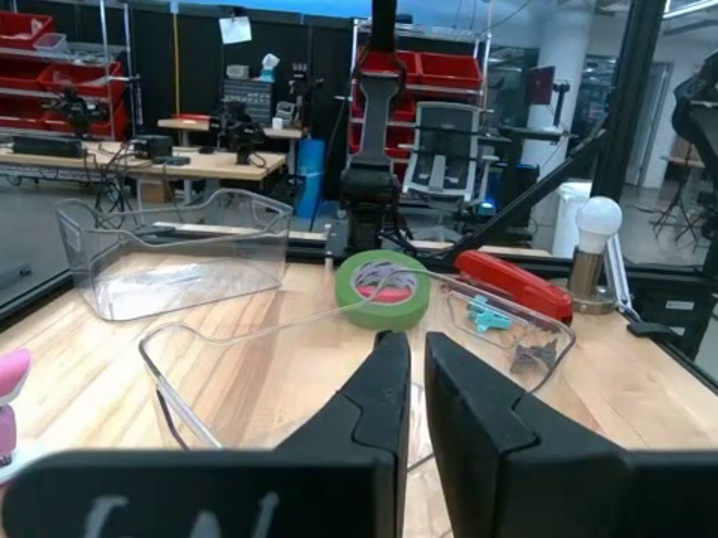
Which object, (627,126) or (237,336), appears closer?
(237,336)

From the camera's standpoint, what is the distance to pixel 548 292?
592 mm

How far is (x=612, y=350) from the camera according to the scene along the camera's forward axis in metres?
0.547

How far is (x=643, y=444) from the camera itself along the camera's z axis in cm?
38.6

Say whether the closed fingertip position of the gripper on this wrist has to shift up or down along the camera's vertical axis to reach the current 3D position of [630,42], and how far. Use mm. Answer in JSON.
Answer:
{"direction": "up", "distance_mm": 334}

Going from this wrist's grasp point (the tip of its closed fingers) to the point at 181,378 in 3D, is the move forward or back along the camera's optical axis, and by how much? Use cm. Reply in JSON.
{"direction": "forward", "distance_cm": 33.2}

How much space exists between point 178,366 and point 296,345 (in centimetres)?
11.7

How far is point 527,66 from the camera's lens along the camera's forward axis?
405.1 centimetres

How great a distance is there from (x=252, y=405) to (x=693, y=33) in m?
4.832

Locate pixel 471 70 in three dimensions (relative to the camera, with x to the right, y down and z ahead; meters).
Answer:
(0.875, -1.532, 3.720)

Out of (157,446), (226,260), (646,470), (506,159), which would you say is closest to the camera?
(646,470)

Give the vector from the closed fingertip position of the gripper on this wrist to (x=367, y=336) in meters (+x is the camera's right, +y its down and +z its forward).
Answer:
(-0.004, 0.056, 0.432)

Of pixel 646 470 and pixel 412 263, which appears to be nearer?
pixel 646 470

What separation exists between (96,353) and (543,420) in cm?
49.6

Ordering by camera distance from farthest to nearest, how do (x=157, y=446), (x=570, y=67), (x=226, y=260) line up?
(x=570, y=67) > (x=226, y=260) > (x=157, y=446)

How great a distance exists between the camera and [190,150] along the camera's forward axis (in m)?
2.424

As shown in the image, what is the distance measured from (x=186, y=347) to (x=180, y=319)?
66 millimetres

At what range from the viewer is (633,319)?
64.1cm

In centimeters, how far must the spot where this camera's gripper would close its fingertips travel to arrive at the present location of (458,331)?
47.4

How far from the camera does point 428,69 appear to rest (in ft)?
12.078

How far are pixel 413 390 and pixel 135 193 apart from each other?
2.029 meters

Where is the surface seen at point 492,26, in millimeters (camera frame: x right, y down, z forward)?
(1107, -2007, 3960)

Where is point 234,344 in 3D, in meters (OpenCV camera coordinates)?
(-0.129, 0.079, 0.507)

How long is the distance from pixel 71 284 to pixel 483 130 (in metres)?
3.285

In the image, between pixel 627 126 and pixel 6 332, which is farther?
pixel 627 126

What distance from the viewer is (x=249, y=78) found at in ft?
14.459

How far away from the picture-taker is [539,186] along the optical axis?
0.728 meters
